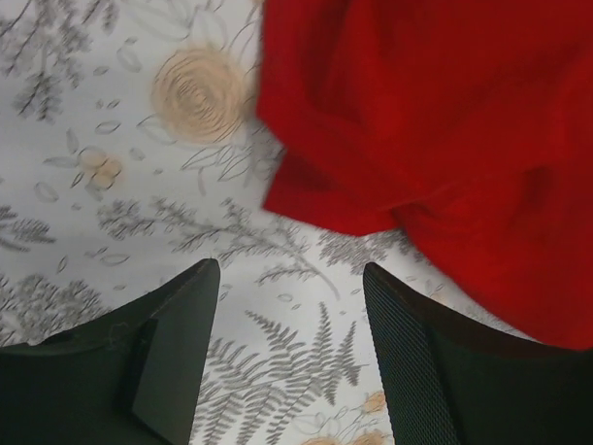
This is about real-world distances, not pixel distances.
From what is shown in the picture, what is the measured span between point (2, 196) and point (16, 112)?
0.03m

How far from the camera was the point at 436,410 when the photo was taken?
75 mm

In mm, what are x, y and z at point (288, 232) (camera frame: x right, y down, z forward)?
(-4, 5, 195)

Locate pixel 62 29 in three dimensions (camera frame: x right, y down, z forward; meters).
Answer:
(-0.086, -0.071, 0.137)

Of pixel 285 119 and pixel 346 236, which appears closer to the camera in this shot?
pixel 285 119

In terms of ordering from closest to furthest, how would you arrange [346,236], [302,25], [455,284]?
[302,25] < [346,236] < [455,284]

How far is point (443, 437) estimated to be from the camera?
74 millimetres

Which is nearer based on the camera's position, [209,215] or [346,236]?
[209,215]

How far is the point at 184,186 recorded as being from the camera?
169 millimetres

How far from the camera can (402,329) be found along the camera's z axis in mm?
98

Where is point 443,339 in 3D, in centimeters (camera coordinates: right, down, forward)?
(2.9, 2.3, 7.6)

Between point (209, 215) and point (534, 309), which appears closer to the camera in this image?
point (209, 215)

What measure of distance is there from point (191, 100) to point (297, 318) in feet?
0.41

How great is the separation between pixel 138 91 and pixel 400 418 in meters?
0.15

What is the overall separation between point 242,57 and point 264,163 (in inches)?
1.84

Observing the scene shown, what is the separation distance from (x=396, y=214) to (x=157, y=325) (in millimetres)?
144

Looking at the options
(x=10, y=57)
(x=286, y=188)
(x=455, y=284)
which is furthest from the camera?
(x=455, y=284)

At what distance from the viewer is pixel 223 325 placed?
0.20 metres

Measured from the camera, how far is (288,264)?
0.20m

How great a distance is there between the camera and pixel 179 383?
10.2 centimetres

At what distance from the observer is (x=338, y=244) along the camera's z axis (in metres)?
0.21

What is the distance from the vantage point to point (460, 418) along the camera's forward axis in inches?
2.56
